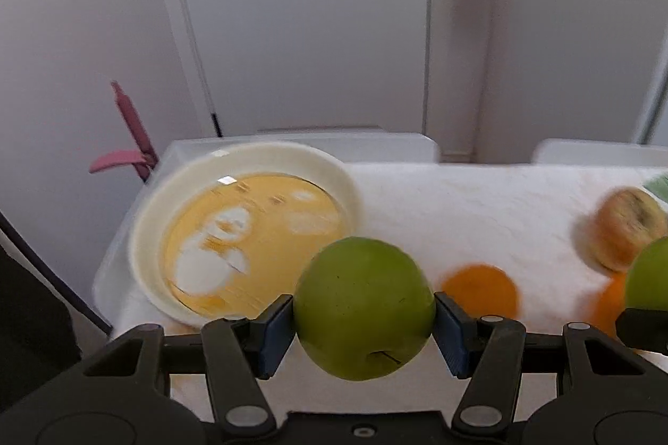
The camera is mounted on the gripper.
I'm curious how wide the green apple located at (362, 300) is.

48 mm.

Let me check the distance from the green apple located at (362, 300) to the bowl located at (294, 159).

269 mm.

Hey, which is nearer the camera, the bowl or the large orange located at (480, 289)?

The large orange.

